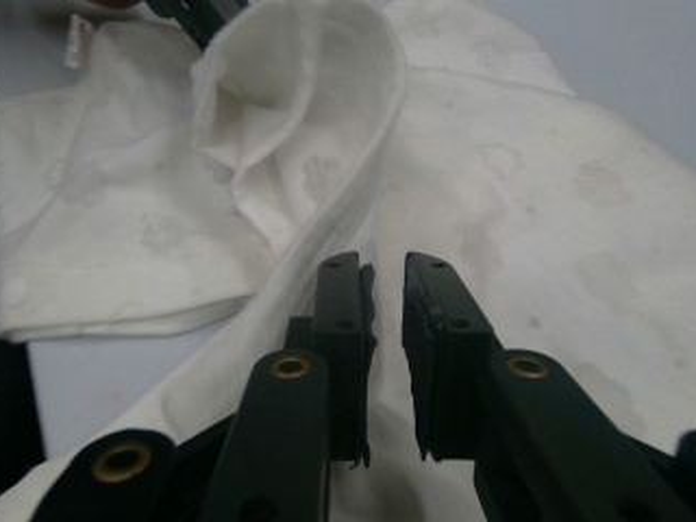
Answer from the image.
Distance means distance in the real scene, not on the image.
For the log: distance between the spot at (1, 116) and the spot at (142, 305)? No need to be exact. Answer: Approximately 0.12 m
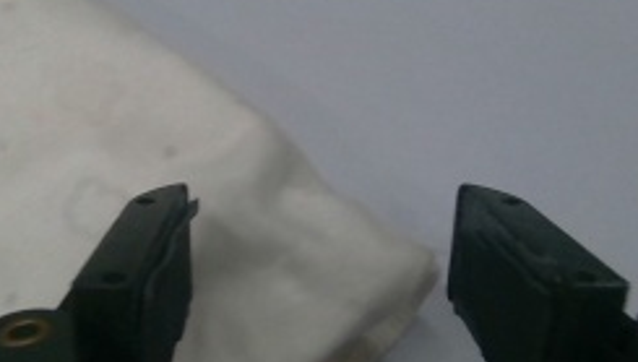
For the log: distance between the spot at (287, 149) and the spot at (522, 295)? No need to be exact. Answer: Approximately 0.06 m
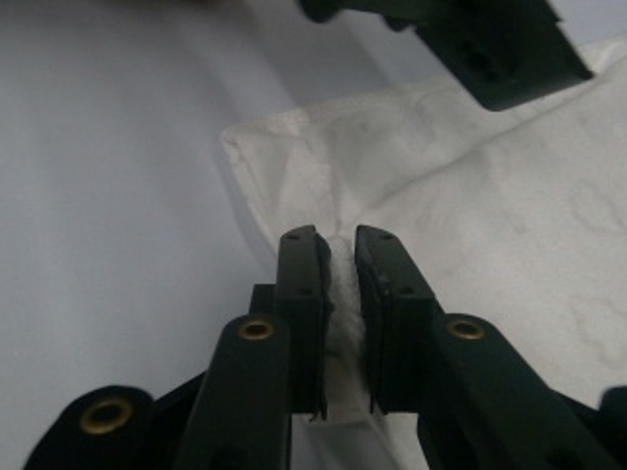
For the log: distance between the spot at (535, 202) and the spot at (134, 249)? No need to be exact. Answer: Approximately 0.11 m
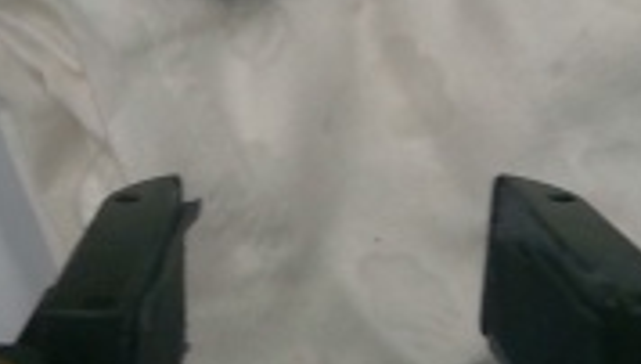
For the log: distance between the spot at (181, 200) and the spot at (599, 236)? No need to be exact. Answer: Approximately 0.05 m
